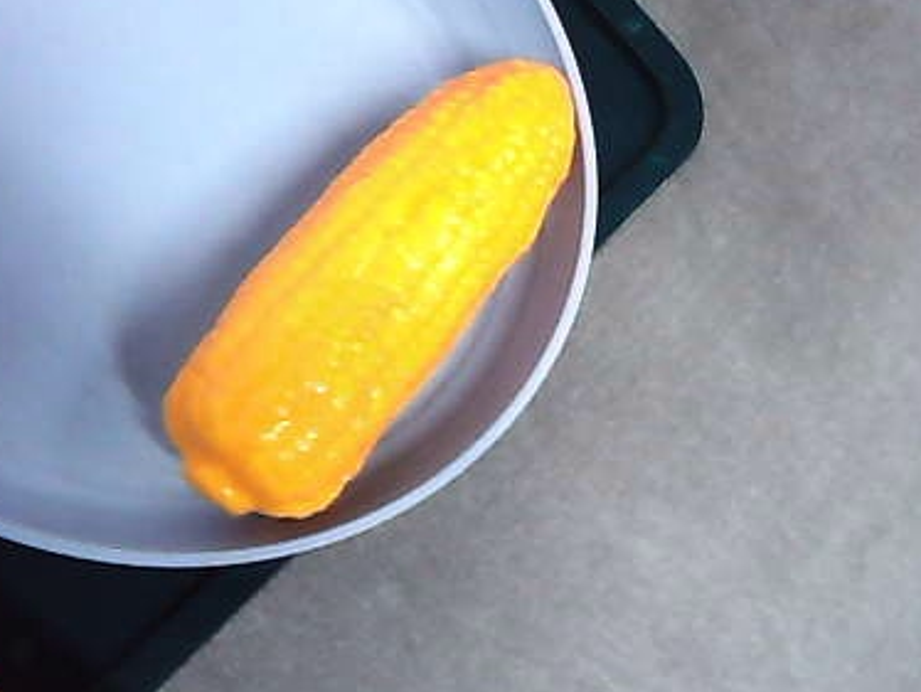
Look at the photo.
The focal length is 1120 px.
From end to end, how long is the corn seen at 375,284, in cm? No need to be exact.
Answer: 14
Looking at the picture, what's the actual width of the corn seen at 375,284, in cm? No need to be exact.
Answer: 5
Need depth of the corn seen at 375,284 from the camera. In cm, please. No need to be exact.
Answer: 25
